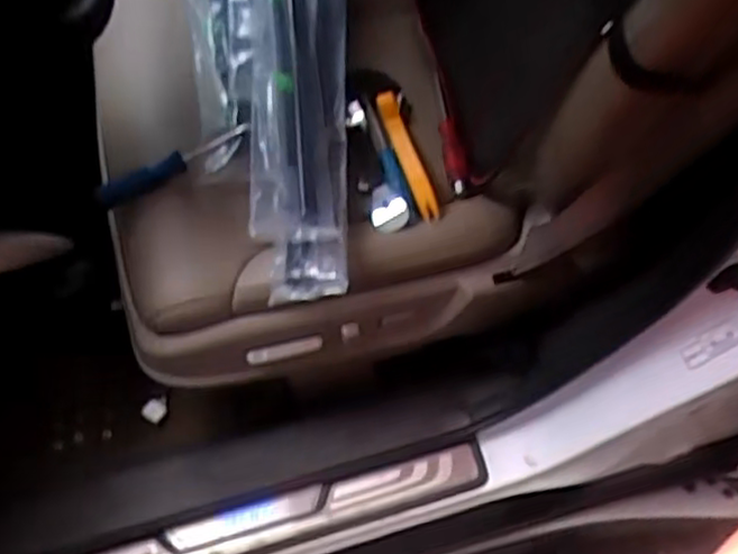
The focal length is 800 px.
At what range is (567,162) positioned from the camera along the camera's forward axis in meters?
0.746

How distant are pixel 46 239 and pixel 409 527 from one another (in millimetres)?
595

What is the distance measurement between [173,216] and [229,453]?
321mm

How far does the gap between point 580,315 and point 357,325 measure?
0.271 metres

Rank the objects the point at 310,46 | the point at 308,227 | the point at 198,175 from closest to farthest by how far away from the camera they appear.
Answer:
the point at 308,227, the point at 198,175, the point at 310,46

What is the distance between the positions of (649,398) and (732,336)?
0.399ft

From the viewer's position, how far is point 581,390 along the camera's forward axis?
0.920m

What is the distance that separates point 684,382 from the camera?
2.731 feet

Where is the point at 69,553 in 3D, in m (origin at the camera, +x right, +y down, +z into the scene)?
(-0.341, 0.315, 0.939)

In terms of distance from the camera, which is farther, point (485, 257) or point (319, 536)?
point (319, 536)

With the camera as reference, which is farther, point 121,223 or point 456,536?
point 456,536

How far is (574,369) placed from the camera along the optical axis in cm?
90.5

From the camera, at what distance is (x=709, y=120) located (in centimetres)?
70.1

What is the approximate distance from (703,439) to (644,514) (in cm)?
19.2

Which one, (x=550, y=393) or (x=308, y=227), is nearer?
(x=308, y=227)

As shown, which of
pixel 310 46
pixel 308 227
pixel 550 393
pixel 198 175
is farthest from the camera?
pixel 310 46

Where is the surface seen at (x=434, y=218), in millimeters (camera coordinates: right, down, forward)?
(72, -65, 875)

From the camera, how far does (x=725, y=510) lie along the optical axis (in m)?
1.116

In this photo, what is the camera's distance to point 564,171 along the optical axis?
0.752m

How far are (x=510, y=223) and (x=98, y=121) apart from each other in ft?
1.508

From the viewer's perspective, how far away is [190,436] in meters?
1.032

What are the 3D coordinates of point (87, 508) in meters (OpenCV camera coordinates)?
(-0.329, 0.270, 0.961)

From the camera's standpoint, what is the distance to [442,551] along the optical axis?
109.5 centimetres
